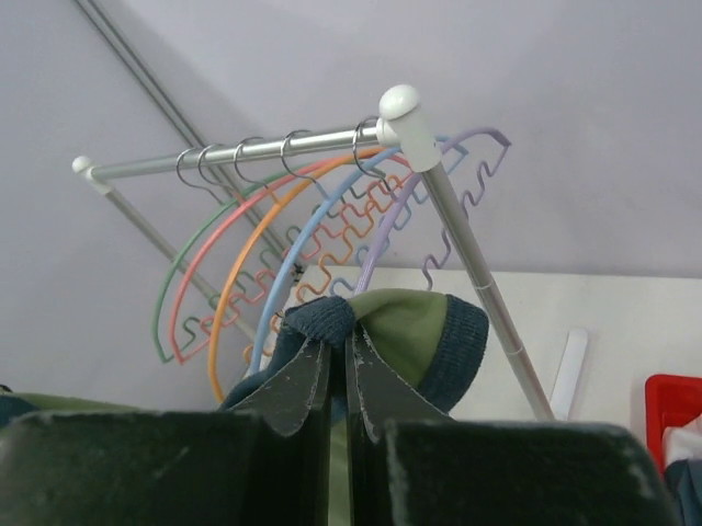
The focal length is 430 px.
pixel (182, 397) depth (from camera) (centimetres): 97.7
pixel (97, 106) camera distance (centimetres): 79.7
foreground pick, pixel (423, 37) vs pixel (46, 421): pixel (46, 421)
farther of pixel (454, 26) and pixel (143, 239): pixel (143, 239)
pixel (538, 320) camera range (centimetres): 78.1
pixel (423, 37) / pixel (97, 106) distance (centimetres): 61.3
